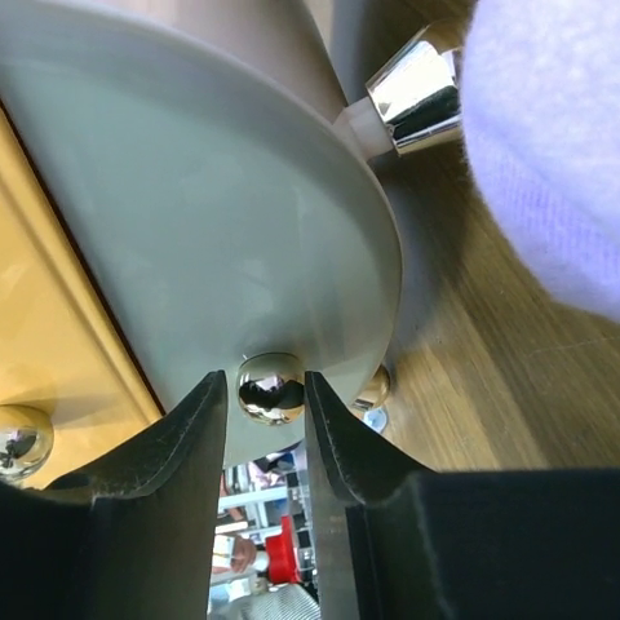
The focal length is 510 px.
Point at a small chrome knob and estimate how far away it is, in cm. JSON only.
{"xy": [271, 377], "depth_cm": 14.4}
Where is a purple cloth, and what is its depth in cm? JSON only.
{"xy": [532, 119], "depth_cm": 4.6}
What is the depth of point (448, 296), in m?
0.161
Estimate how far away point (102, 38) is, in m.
0.071
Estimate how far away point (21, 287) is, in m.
0.103
